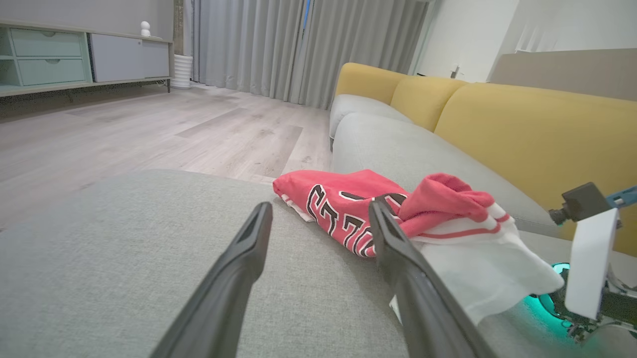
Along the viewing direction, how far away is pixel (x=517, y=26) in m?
It's about 1.43 m away.

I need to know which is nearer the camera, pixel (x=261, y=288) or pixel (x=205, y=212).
Closer: pixel (x=261, y=288)

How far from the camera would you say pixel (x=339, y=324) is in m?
Somewhere near 0.20 m.

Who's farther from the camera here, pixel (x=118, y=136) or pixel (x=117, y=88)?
Pixel (x=117, y=88), by depth.

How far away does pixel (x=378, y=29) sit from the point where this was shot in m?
Its depth is about 3.01 m.

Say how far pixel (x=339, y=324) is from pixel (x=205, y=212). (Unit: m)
Estimated: 0.20 m.

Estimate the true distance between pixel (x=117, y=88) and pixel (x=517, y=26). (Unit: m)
Just about 3.18 m.

